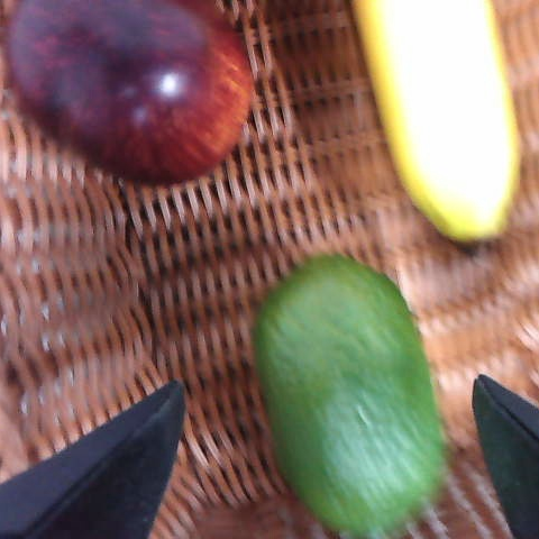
Mirror this picture across its vertical midline: is the basket seen at <111, 289> now left or right of centre? -> Right.
Looking at this photo's reflection in a mirror, which side of the picture is the basket seen at <111, 289> on, right or left? -> Right.
If the image were wrongly displayed as its mirror image, which way would one look from the banana to find the avocado, left or right? -> Right.
To pass between the banana and the dark fruit seen at <140, 83> without going around either, which side of the banana should the fingers skim past, left or right? -> Left.
If you spun the picture half a turn, which of the banana or the avocado would sit higher in the frame? -> The avocado.
If the two objects switched spots, which would shift left in the camera's view, the avocado or the dark fruit seen at <140, 83>? -> The avocado.
